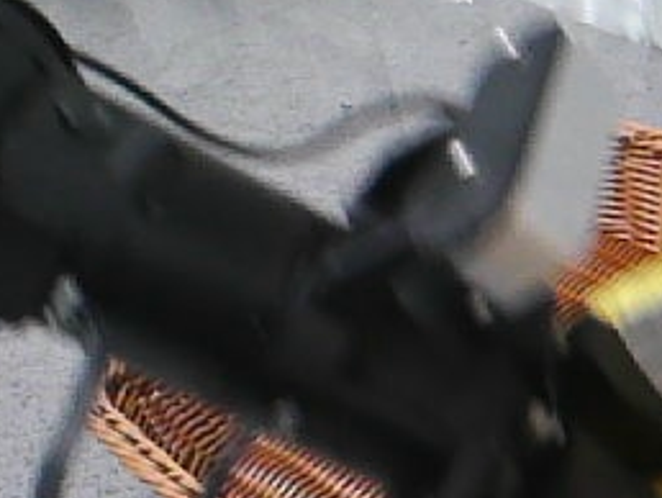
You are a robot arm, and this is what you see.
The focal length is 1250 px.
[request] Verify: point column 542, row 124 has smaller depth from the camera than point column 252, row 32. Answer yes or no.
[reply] yes
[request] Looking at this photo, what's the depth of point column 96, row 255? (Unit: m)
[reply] 0.275 meters
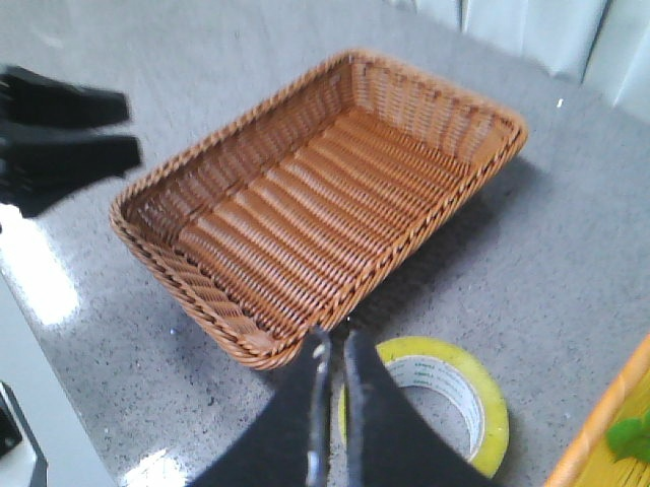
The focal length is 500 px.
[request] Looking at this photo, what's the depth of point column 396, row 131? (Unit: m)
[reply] 0.556 meters
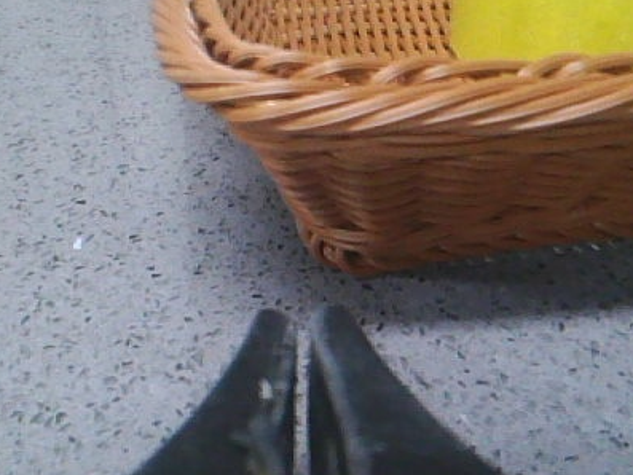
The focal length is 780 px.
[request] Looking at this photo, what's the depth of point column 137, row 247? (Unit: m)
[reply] 0.206 meters
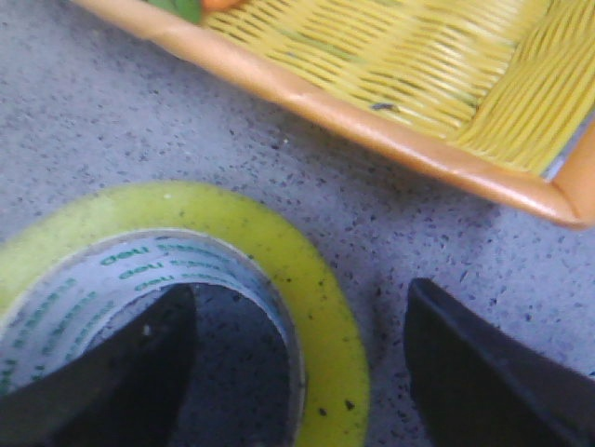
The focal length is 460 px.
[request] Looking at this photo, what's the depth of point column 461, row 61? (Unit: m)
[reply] 0.206 meters
